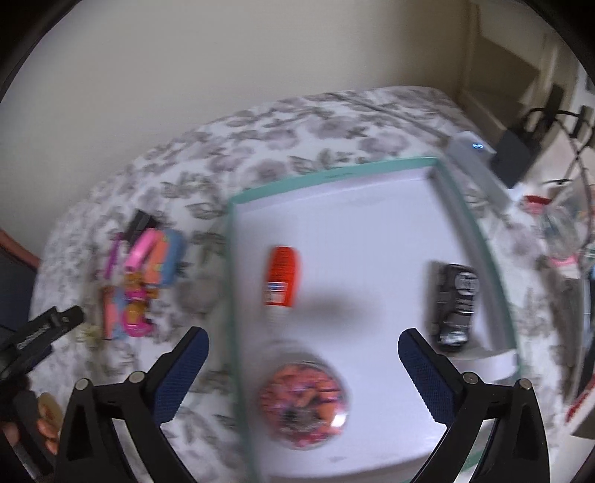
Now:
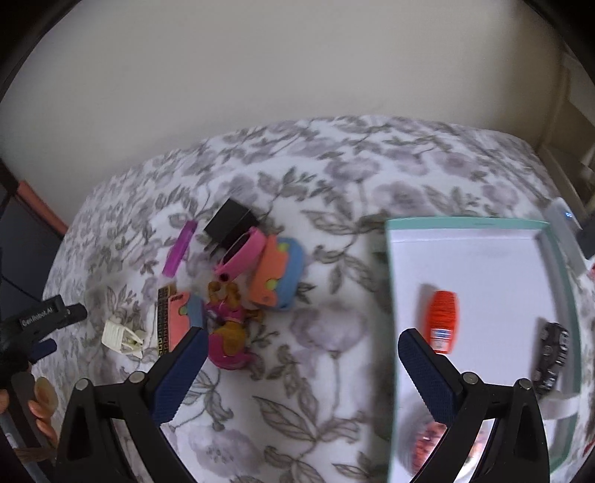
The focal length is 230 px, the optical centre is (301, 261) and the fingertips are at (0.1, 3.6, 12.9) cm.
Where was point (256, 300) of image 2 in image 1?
[150, 281]
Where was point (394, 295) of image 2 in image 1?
[236, 260]
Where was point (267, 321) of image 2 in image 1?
[162, 297]
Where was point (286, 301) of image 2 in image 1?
[168, 278]
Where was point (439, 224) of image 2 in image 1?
[284, 187]
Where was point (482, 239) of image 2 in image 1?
[350, 190]
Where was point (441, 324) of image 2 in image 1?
[275, 278]
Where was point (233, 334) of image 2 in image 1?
[133, 309]
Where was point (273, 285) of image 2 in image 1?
[159, 268]
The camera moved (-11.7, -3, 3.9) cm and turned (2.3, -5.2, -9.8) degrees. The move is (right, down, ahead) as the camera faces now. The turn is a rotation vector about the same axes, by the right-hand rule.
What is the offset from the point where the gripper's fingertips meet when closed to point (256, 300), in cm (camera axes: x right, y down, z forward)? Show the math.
Match in image 1: (150, 281)
Lens distortion: too large to triangulate
Depth by eye ≈ 19.5 cm
Right of the camera = (x - centre x) × depth / focal length = (256 - 301) × 19.5 / 230 = -3.8 cm
Down from the camera = (y - centre y) × depth / focal length = (300 - 261) × 19.5 / 230 = 3.3 cm
From the fingertips = (right, down, depth) - fingertips = (-3.8, 3.3, 19.5) - (0.1, 3.6, 12.9) = (-3.9, -0.3, 6.6) cm
Would closing now pinch that exact spot? no
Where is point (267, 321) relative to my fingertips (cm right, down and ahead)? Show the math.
Match in image 1: (162, 297)
Lens distortion: too large to triangulate
Depth by eye ≈ 20.5 cm
Right of the camera ≈ -3.1 cm
Down from the camera ≈ 5.5 cm
From the fingertips = (right, down, depth) - fingertips = (-3.1, 5.5, 20.5) - (0.1, 3.6, 12.9) = (-3.2, 1.9, 7.6) cm
Would closing now pinch that exact spot? no
